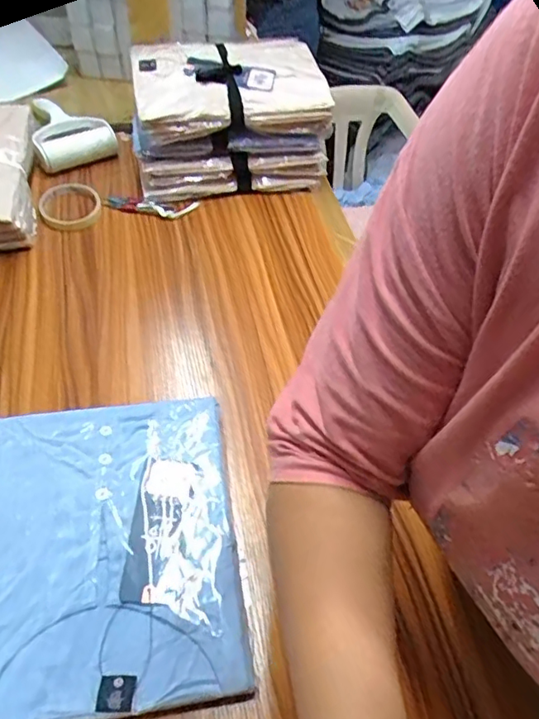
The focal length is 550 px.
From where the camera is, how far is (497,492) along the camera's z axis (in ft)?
0.81

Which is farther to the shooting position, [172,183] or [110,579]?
[172,183]

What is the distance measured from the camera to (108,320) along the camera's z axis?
646mm

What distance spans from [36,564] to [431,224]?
39.0cm

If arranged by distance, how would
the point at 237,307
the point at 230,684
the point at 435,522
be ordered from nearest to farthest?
the point at 435,522 → the point at 230,684 → the point at 237,307

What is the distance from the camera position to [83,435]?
50.7cm

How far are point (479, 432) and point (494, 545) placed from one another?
0.222ft

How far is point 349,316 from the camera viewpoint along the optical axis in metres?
0.29

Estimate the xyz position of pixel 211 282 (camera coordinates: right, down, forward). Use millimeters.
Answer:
(-75, -99, 708)

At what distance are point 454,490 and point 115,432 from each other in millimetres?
335

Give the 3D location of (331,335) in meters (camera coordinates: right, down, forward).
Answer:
(0.034, -0.013, 0.301)

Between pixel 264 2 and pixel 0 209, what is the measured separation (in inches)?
38.34

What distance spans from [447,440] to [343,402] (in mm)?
56

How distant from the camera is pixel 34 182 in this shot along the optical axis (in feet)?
2.46

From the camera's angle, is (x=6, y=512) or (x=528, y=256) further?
(x=6, y=512)

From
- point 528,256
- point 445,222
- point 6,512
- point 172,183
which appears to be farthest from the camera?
point 172,183

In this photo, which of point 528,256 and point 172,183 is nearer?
point 528,256

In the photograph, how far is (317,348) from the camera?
320 mm

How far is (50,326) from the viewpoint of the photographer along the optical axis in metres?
0.62

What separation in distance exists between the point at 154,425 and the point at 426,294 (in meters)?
0.34

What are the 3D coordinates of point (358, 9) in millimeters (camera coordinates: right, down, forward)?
(308, -1215, 1915)

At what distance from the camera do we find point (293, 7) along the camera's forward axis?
1391mm

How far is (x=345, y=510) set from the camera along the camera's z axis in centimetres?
29.4
